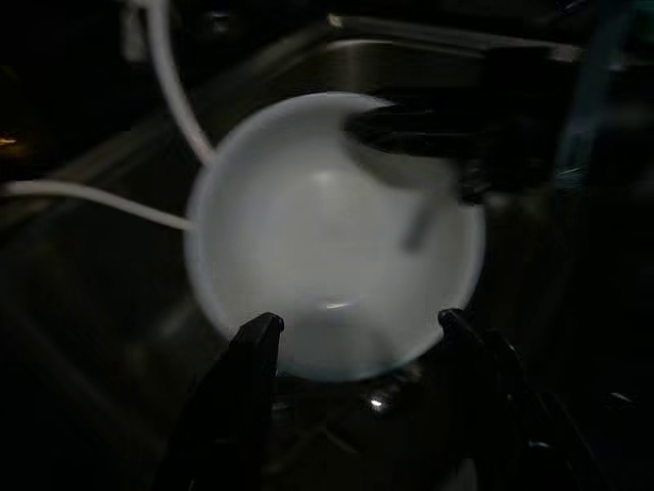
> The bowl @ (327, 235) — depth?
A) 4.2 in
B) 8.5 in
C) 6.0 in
B
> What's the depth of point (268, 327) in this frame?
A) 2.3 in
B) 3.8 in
B
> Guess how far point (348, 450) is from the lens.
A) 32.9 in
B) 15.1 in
B
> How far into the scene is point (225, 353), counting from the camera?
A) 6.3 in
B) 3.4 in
B
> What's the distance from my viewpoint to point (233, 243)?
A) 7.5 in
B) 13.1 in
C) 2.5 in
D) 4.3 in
A
